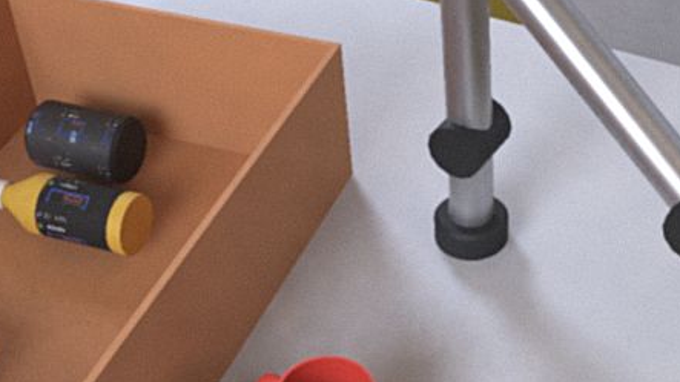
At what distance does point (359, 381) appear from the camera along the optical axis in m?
1.138

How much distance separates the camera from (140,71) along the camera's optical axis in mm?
1508

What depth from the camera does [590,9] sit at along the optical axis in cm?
226.1

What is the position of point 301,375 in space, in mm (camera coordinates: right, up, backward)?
(-32, -155, -1141)

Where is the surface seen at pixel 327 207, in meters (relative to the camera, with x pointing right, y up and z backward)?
(-0.013, -0.018, -1.435)

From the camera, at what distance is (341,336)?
129.6 cm

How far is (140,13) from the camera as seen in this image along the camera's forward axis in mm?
1453

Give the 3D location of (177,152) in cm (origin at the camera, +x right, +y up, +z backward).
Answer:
(-18.1, 4.2, -153.4)

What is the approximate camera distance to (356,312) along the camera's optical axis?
51.98 inches

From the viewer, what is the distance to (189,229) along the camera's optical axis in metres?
1.430

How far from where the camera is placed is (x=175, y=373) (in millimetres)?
1174

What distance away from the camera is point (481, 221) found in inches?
53.10
